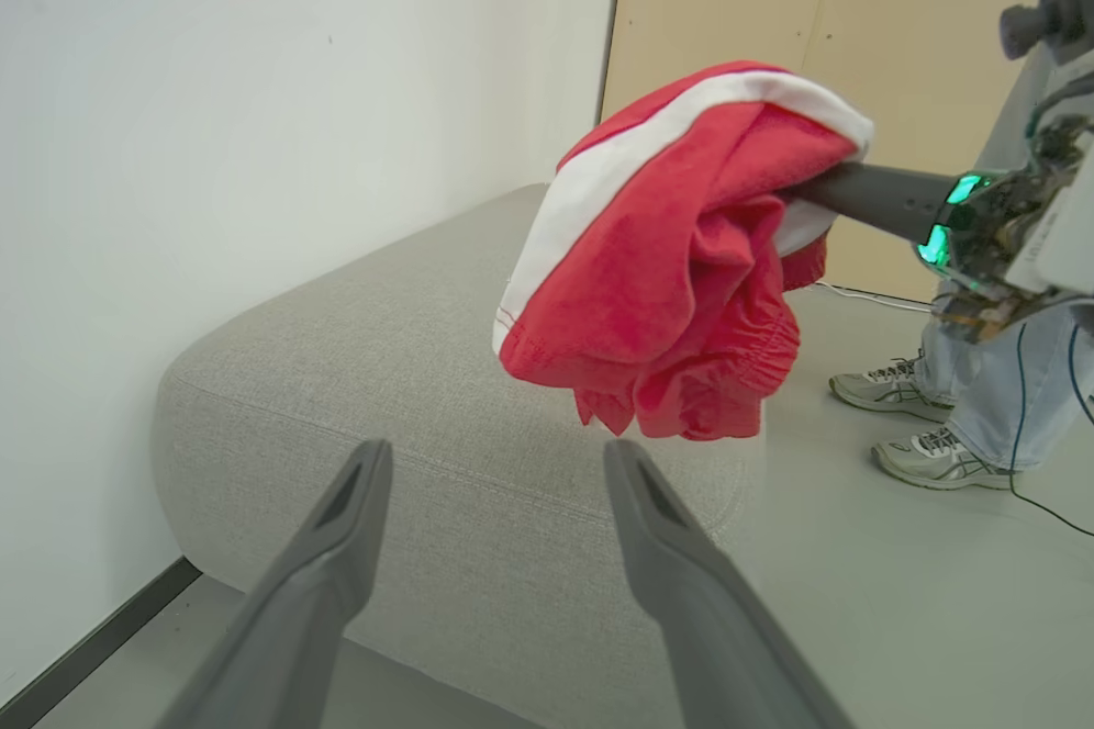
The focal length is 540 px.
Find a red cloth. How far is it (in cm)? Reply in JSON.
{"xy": [644, 320], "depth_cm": 17.6}
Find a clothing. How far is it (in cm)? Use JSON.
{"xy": [966, 374], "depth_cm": 95.7}
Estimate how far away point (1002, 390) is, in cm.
87.5
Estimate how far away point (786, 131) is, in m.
0.181
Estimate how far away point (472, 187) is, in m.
1.064
